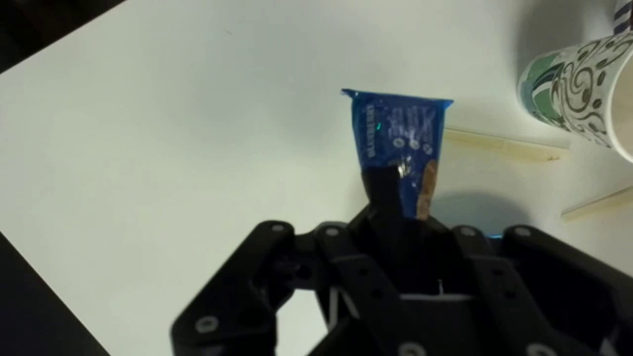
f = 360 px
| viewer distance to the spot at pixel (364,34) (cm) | 29.8 |
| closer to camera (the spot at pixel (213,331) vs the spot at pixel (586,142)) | spot at pixel (213,331) |
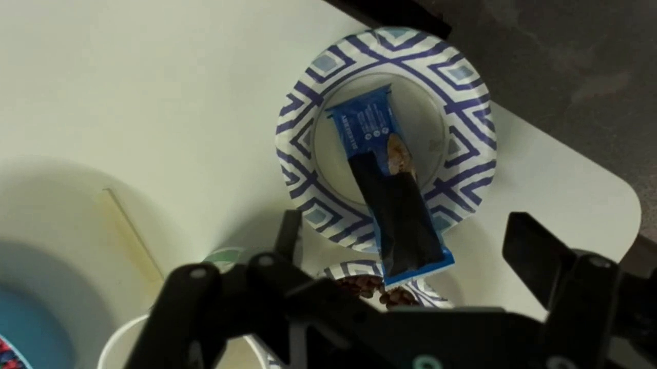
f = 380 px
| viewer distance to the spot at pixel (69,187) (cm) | 28.9 |
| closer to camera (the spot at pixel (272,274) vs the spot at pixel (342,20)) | spot at pixel (272,274) |
